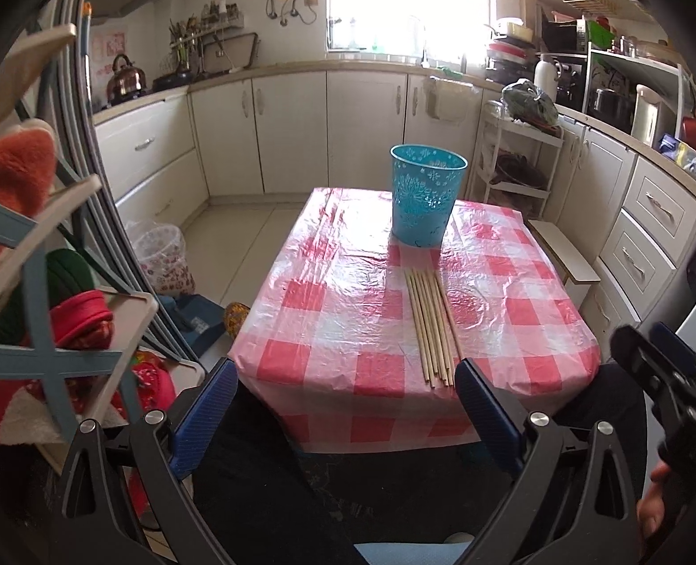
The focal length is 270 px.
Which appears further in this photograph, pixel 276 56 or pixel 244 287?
pixel 276 56

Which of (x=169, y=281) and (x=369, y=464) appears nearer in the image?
(x=369, y=464)

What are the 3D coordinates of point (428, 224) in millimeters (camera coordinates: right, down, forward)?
(134, -97, 434)

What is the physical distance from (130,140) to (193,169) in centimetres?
50.5

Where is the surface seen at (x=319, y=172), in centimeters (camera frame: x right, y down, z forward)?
(-14.6, -56.8, 132.5)

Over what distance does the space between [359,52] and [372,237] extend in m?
1.552

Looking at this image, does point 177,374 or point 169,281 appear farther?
point 169,281

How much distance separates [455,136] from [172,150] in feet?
4.508

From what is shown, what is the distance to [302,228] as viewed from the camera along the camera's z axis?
19.44 inches

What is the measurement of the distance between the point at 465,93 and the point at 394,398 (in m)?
1.161

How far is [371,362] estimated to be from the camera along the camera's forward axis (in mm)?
299

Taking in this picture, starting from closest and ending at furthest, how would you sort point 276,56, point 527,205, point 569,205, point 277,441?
point 277,441 < point 569,205 < point 527,205 < point 276,56

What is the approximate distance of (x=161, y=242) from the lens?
32.34 inches

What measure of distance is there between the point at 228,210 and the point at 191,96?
722 millimetres

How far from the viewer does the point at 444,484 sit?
484mm

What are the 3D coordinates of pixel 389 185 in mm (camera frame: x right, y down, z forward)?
(217, -502, 1339)

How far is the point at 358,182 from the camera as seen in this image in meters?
1.348

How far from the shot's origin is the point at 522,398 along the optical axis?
0.858 feet

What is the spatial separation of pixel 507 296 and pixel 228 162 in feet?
4.754

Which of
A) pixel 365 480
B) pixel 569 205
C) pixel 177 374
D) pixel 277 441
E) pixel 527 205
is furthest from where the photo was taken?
pixel 527 205

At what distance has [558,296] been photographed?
36.8cm

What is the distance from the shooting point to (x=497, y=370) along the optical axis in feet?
0.930

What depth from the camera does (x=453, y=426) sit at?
30.7 cm
